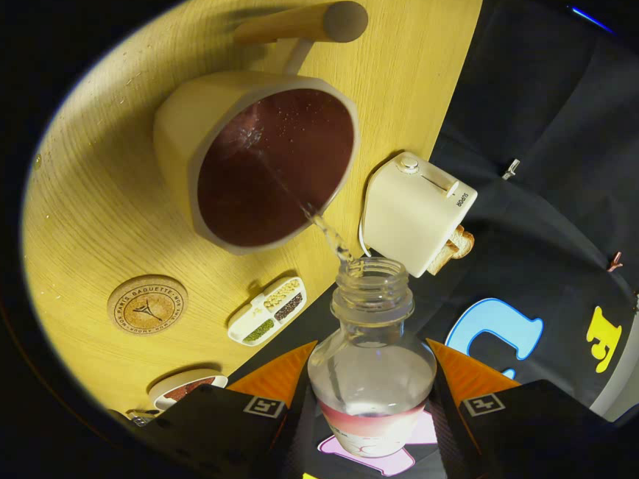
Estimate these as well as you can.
What's the spatial distance between the cream toaster located at (418, 213) and pixel (355, 352)? -> around 288 mm
How far are pixel (405, 190) and pixel (274, 288) from each other? -> around 258 mm
Which is nearest the camera out of pixel (355, 352) and pixel (405, 190)? -> pixel (355, 352)
Verify: the cream toaster located at (418, 213) has smaller depth from the camera than pixel (279, 348). -> yep
